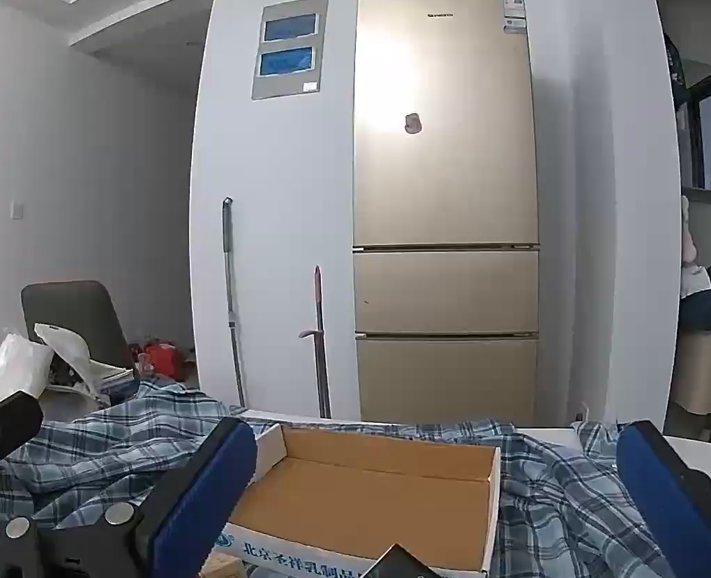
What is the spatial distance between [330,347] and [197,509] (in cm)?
174.3

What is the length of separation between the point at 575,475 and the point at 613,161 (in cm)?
114.4

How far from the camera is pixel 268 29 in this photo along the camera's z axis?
1760 mm

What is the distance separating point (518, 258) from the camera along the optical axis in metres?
1.118

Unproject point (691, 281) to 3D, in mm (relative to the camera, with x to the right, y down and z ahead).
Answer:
(1062, -30, 1065)

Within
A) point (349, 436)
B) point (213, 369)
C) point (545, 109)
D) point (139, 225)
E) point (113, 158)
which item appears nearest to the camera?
point (349, 436)

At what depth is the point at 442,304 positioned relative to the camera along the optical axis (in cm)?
118.0

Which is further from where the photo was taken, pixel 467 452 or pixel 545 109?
pixel 545 109

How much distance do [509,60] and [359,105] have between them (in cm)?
46.2

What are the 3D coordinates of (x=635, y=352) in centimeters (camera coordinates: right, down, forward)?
(86.8, 19.9, 112.3)

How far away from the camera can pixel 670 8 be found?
1.289 meters

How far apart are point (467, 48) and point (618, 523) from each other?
1238 mm

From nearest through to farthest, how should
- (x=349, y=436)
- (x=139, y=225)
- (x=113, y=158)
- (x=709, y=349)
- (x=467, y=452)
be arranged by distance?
(x=467, y=452) → (x=349, y=436) → (x=709, y=349) → (x=113, y=158) → (x=139, y=225)

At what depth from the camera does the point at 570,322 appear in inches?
61.96

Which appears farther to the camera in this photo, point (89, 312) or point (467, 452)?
point (89, 312)

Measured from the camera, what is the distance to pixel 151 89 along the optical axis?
3.086m

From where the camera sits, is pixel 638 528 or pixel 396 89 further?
pixel 396 89

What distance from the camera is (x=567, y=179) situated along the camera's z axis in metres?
1.533

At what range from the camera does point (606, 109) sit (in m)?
1.121

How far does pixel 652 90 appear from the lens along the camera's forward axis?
102.2cm

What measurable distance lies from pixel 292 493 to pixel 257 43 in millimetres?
1994

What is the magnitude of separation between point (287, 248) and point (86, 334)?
0.971 meters

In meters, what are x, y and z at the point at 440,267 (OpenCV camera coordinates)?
(0.235, -0.059, 1.172)
